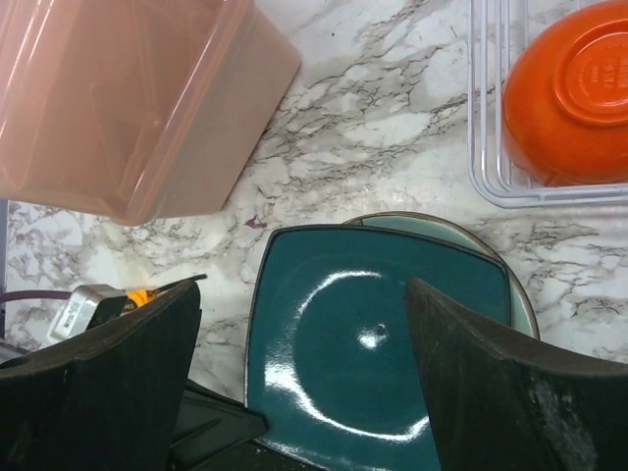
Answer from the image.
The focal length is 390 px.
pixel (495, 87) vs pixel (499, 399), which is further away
Pixel (495, 87).
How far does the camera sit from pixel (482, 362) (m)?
0.081 metres.
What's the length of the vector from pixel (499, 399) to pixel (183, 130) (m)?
0.279 metres.
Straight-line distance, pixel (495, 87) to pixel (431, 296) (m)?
0.238 metres.
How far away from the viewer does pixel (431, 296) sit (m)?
0.120 metres.
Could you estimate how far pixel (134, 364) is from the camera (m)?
0.096 metres.
